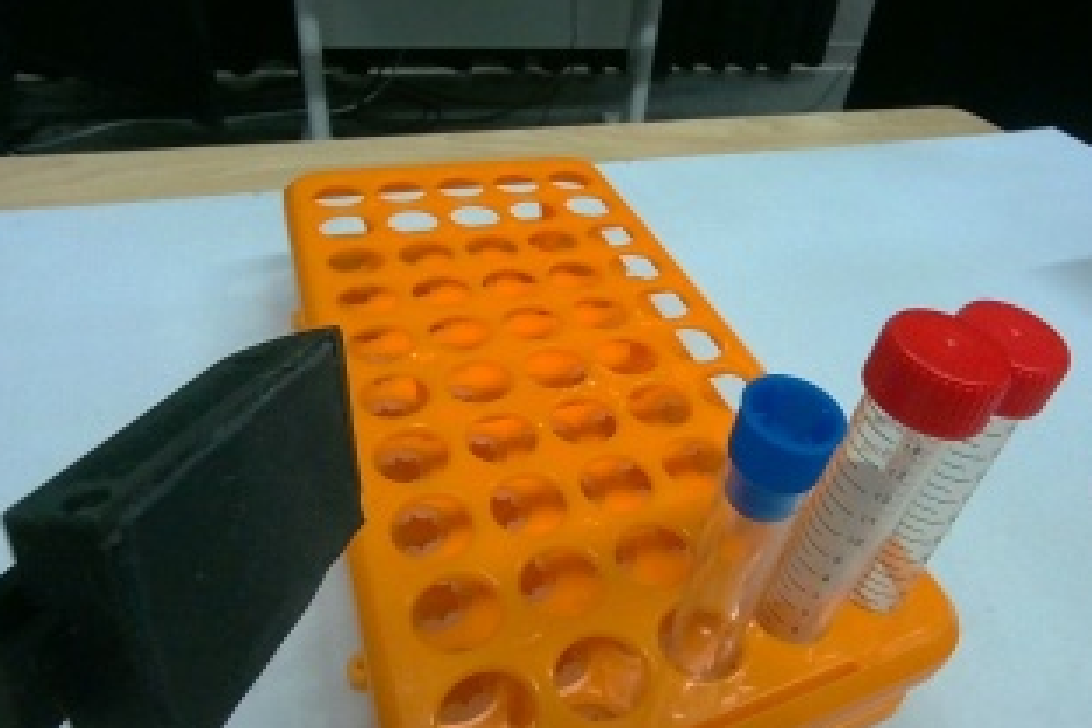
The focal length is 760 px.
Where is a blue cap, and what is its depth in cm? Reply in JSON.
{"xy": [792, 418], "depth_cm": 11.5}
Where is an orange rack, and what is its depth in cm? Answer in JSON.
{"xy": [547, 365], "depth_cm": 22.5}
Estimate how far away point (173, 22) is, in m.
1.370
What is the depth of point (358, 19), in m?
1.558
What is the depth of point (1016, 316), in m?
0.138
